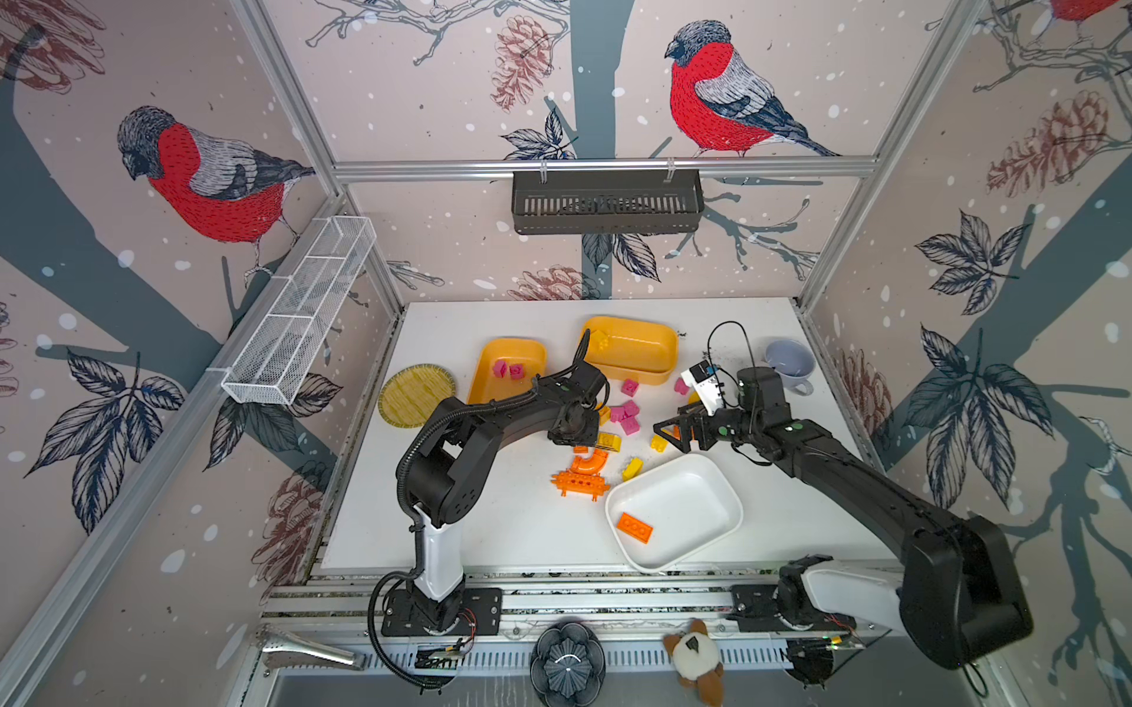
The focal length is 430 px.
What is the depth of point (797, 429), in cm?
63.1
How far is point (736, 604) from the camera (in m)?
0.745
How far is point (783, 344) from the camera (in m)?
1.053
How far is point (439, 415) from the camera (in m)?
0.536
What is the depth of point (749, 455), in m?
0.738
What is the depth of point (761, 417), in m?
0.666
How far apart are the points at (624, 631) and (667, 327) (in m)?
0.680
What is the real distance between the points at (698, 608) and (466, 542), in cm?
44.2
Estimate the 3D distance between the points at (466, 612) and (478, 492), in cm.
34.5
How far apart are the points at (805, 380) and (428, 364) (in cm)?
91.1
